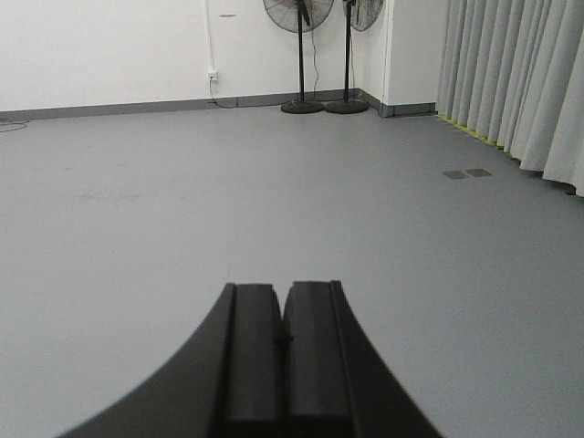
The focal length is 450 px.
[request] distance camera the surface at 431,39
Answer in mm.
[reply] 3466 mm
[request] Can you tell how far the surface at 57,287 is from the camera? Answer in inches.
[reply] 67.0 in
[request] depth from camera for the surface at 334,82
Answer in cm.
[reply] 419.1 cm
